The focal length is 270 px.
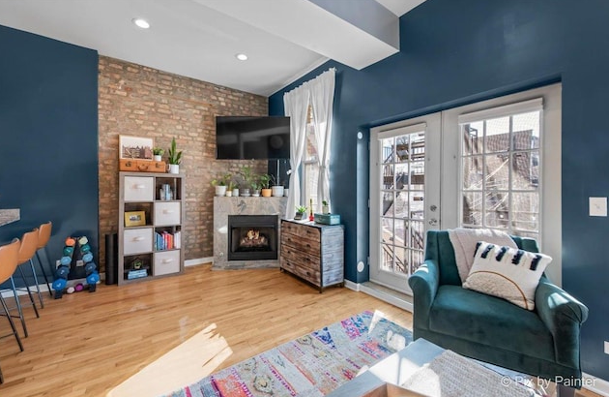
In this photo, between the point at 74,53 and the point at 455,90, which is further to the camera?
the point at 74,53

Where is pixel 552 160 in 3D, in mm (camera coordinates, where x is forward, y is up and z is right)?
(2061, 287, 1860)

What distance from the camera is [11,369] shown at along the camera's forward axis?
1.91m

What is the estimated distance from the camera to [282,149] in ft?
14.8

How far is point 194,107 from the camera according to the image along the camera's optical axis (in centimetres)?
457

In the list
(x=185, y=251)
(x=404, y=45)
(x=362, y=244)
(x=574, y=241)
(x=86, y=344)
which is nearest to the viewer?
(x=574, y=241)

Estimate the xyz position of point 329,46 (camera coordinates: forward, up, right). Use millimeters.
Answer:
(2785, 1546, 251)

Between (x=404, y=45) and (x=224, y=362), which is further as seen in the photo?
(x=404, y=45)

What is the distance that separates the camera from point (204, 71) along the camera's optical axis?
426cm

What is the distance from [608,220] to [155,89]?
17.2 feet

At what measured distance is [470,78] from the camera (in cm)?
234

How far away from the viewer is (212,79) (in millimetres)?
4583

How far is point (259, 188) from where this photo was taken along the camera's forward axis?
15.2 ft

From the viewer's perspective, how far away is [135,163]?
12.4ft

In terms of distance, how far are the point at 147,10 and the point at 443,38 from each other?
297 centimetres

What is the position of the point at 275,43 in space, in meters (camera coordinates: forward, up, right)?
(3.44, 1.96, -0.37)

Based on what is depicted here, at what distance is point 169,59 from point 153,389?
3.98 meters

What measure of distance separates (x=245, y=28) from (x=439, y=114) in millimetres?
2356

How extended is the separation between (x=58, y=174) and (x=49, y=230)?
2.59 feet

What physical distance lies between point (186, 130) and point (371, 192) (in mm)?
3168

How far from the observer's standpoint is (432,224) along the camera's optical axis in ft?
9.30

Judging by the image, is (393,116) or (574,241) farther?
(393,116)

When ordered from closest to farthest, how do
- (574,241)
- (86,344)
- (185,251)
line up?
(574,241) < (86,344) < (185,251)
